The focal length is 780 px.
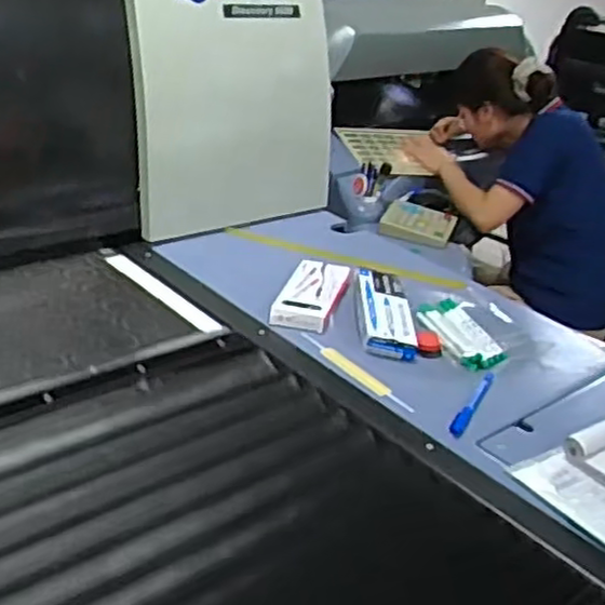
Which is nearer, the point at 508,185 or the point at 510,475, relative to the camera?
the point at 510,475

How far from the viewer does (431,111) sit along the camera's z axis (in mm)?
2266

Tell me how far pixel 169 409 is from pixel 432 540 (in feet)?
0.98

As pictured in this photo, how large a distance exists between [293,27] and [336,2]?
1.26 metres

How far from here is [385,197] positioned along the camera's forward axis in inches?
78.83

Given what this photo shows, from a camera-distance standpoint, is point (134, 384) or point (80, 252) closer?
point (134, 384)

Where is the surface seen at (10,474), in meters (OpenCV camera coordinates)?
(-0.267, 0.158, 0.713)

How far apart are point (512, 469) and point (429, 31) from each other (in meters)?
1.92

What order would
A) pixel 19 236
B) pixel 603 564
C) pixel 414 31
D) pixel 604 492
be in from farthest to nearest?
pixel 414 31, pixel 19 236, pixel 604 492, pixel 603 564

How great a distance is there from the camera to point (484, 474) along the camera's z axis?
762mm

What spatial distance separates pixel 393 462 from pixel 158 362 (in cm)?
29.7

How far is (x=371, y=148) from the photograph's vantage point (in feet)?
7.24

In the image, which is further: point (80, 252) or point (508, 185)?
point (508, 185)

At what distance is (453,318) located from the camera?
1064 mm

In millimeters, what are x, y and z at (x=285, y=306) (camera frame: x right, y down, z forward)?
(-22, 5, 1010)

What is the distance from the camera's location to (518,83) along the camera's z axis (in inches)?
75.75

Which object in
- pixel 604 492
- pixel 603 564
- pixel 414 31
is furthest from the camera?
pixel 414 31

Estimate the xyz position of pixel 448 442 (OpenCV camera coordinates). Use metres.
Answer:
(0.150, 0.143, 0.794)

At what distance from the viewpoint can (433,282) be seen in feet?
3.72

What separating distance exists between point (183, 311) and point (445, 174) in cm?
130.3

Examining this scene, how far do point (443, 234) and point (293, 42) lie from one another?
699mm

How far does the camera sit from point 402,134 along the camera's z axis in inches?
95.26

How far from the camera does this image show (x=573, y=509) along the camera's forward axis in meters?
0.72
